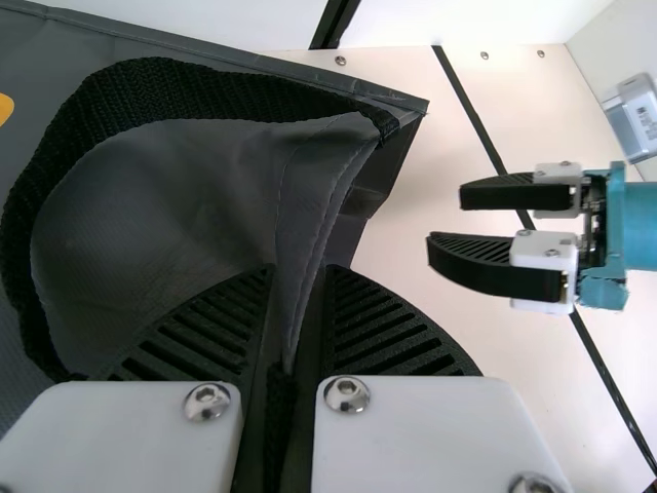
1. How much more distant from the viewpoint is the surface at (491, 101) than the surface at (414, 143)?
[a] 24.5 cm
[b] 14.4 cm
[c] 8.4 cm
c
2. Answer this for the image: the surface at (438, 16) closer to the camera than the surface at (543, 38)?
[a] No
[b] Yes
b
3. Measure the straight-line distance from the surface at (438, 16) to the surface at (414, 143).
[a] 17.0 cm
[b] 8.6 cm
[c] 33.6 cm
a
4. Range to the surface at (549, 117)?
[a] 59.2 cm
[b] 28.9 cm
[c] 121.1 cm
a
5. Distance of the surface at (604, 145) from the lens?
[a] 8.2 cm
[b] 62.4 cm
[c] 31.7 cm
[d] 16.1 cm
b
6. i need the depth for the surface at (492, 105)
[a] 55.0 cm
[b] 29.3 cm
a
